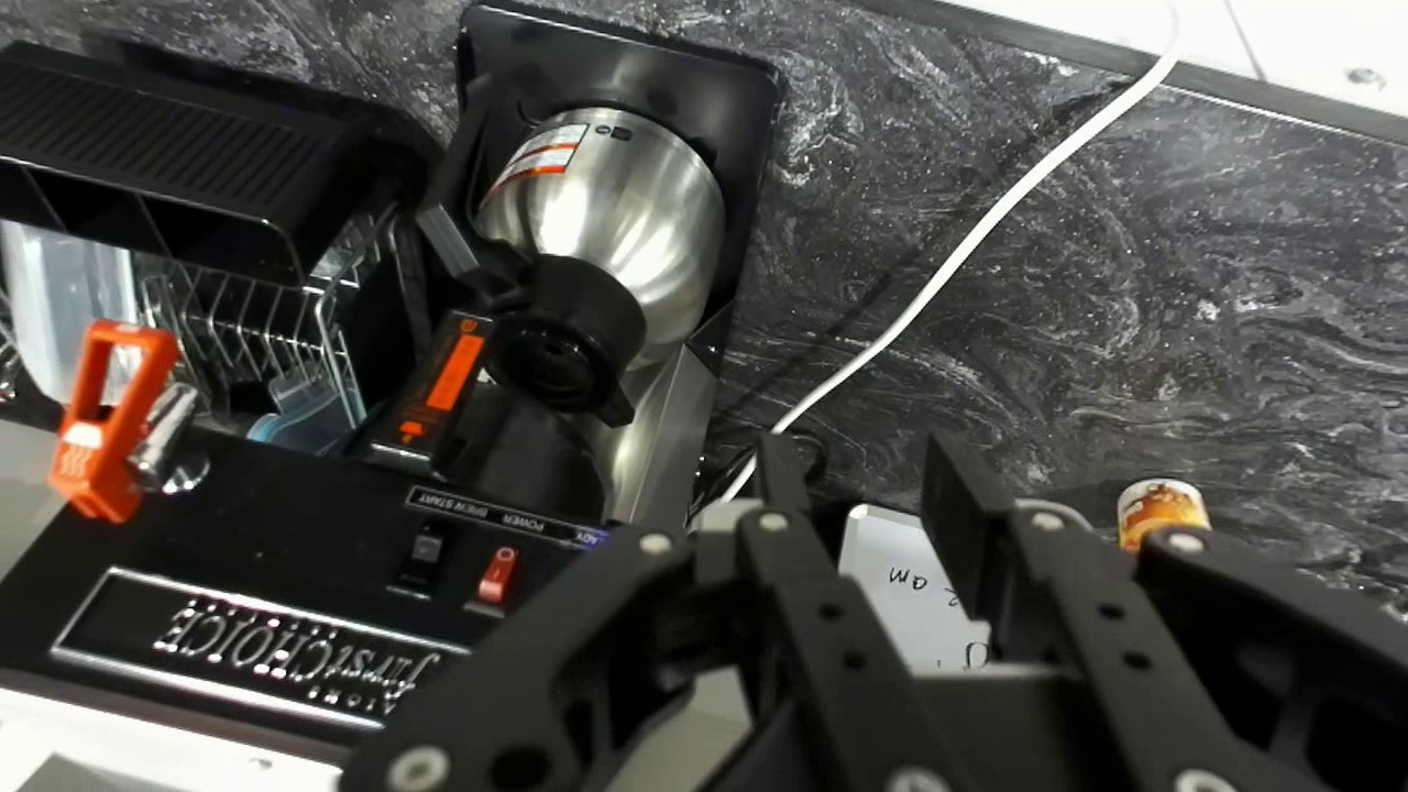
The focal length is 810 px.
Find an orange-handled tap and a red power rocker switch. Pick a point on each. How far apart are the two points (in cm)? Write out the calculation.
Orange-handled tap: pixel (111, 422), depth: about 25.7 cm
Red power rocker switch: pixel (497, 573), depth: about 30.2 cm
Gap in the image plane: about 12.5 cm
Depth gap = 30.2 - 25.7 = 4.5 cm
Total distance = sqrt(gap in the image plane^2 + depth gap^2) = sqrt(12.5^2 + 4.5^2) = 13.3 cm
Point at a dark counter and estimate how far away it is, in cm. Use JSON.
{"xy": [1101, 331], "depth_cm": 64.3}
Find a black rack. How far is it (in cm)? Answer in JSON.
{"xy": [155, 155], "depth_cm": 51.2}
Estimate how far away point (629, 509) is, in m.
0.577
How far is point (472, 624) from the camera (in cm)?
29.1
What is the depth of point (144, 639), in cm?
26.4
